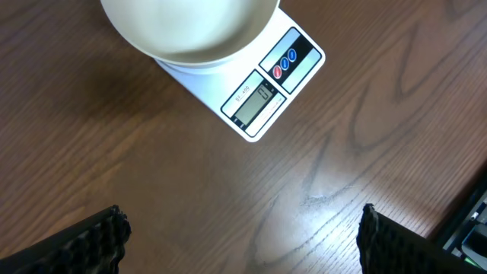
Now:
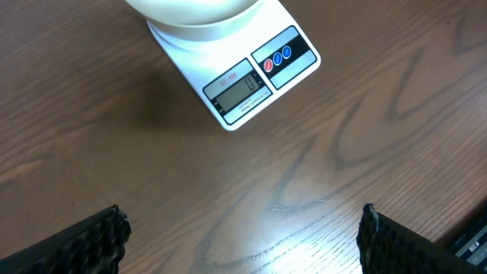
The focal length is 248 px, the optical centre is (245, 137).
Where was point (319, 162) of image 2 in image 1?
[340, 152]
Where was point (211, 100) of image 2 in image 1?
[231, 117]
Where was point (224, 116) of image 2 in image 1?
[245, 130]
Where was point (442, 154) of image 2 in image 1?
[449, 121]
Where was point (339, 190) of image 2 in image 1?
[362, 174]
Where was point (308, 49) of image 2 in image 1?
[312, 48]
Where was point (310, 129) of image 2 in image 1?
[326, 123]
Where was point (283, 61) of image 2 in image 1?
[290, 64]
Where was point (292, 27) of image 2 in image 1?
[293, 28]
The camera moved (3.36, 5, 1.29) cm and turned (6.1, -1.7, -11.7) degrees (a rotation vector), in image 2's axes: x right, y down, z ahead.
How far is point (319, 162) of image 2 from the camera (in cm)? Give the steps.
Same point in image 1: (340, 152)
Lens distortion: small
With the camera's turn undone = (340, 152) rotated by (-6.1, 1.7, 11.7) degrees = (342, 199)
Disparity in y = 199 - 162 = 37 px
Pixels from centre = 199 - 137 = 62 px
Depth = (focal length * move down - pixels from centre * move ahead) / disparity = (248 * 5 - 62 * 1.29) / 37 = (1240 - 79.98) / 37 = 1160.02 / 37 = 31.4 cm
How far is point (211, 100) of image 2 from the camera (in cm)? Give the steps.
Same point in image 1: (231, 117)
Lens distortion: small
With the camera's turn undone = (231, 117) rotated by (-6.1, 1.7, 11.7) degrees = (240, 142)
Disparity in y = 142 - 100 = 42 px
Pixels from centre = 142 - 137 = 5 px
Depth = (focal length * move down - pixels from centre * move ahead) / disparity = (248 * 5 - 5 * 1.29) / 42 = (1240 - 6.45) / 42 = 1233.55 / 42 = 29.4 cm
